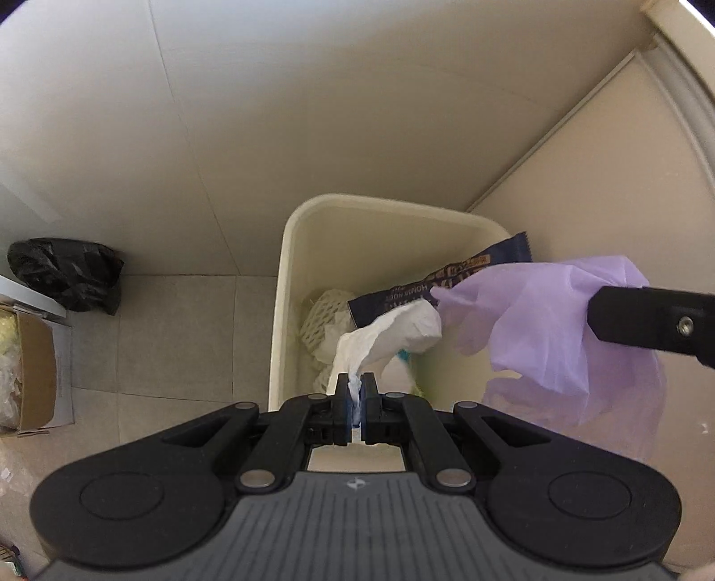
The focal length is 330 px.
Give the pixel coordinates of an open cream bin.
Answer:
(393, 210)

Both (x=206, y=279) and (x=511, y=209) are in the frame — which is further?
(x=206, y=279)

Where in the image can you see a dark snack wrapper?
[452, 277]

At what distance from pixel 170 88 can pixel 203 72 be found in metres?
0.04

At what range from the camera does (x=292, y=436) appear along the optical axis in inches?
2.93

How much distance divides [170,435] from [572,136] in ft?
1.04

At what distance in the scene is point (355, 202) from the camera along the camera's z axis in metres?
0.25

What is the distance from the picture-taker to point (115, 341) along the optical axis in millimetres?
527

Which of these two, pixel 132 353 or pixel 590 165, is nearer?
pixel 590 165

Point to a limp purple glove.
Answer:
[558, 331]

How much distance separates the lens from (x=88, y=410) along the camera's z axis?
0.48 meters

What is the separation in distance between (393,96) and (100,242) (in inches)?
19.89

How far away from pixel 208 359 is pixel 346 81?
51.6 cm

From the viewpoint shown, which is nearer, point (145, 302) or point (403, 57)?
point (403, 57)

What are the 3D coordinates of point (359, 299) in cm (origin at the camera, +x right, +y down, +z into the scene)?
(-0.1, -0.2, 35.5)

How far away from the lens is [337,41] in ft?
0.61

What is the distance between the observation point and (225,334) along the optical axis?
57.3cm

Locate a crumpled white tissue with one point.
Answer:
(388, 336)

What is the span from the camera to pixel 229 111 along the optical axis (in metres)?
0.24

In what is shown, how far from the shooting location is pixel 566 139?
0.706ft

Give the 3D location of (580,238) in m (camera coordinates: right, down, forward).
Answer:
(0.175, -0.050, 0.215)
